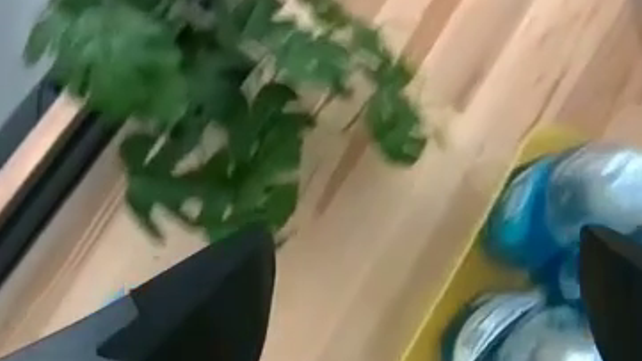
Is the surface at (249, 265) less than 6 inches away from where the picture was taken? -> yes
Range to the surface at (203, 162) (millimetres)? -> 278 millimetres
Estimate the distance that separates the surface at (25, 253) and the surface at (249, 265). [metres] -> 0.327 metres
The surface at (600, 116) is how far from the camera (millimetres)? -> 383 millimetres
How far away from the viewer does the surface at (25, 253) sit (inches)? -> 14.6 inches
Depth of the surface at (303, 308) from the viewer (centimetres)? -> 36.5 centimetres
